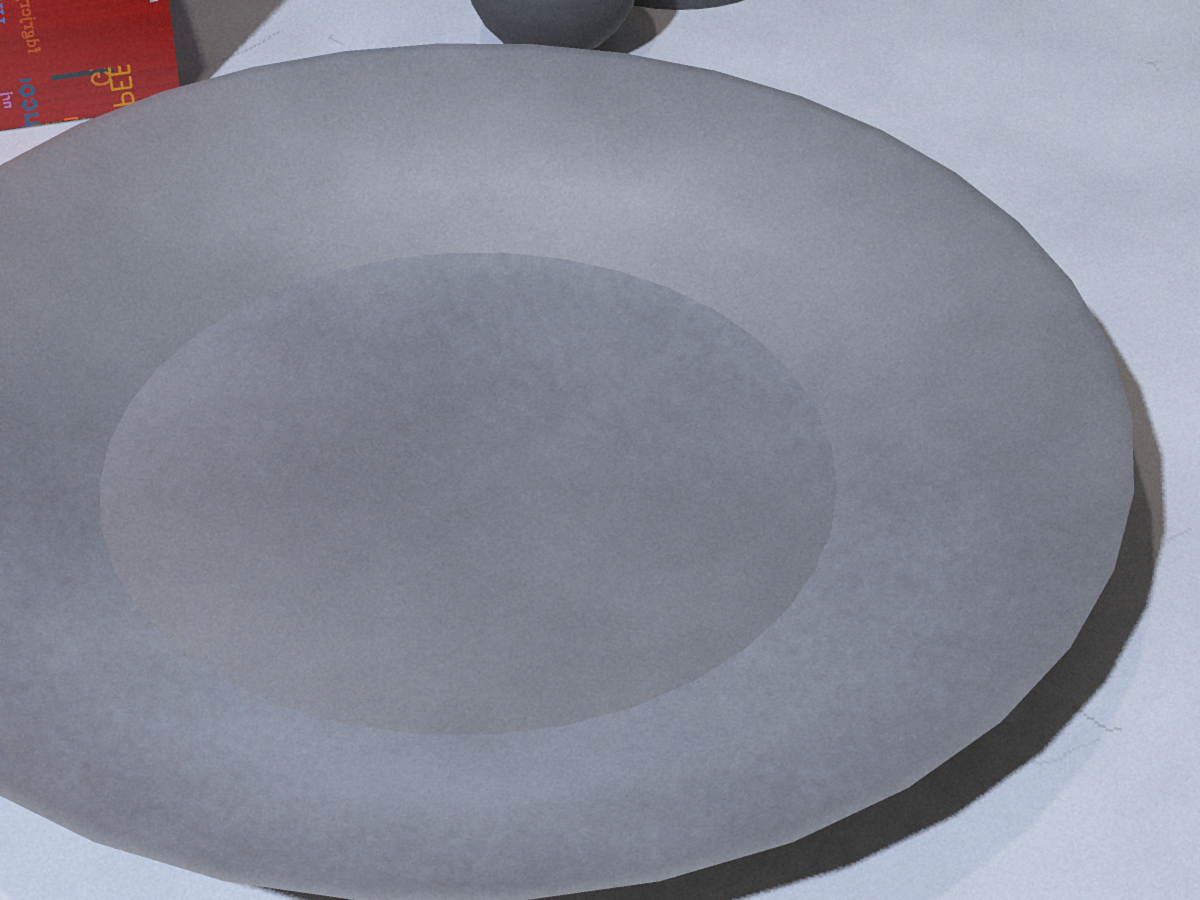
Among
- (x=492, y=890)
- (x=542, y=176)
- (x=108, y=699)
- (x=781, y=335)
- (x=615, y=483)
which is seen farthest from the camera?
(x=542, y=176)

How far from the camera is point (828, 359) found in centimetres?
42.5

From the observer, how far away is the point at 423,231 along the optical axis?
456mm

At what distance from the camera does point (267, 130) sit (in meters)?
0.46

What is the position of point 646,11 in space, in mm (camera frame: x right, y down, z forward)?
(11, -105, 538)

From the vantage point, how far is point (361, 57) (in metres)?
0.47

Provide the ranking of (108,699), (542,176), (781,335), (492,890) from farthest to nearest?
(542,176), (781,335), (108,699), (492,890)

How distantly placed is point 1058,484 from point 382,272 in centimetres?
14.5

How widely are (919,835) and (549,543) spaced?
0.08 metres

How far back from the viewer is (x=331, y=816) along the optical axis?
1.071 ft

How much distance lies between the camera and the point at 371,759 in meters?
0.34

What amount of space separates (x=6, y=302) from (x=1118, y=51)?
0.865 feet

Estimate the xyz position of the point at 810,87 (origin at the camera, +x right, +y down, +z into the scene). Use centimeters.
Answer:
(4.8, -8.2, 51.2)

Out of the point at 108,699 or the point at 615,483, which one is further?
the point at 615,483

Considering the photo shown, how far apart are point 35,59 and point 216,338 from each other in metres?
0.10

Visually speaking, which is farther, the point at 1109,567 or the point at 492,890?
the point at 1109,567

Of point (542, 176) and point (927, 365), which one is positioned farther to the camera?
point (542, 176)

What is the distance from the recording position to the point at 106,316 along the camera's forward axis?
1.403 ft

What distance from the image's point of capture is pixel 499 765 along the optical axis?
345 mm

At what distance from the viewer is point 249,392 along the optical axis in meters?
0.42

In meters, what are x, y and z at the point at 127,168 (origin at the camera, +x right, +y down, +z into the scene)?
(-0.094, -0.056, 0.448)

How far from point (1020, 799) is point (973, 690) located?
0.078ft

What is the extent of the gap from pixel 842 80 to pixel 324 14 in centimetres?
12.4
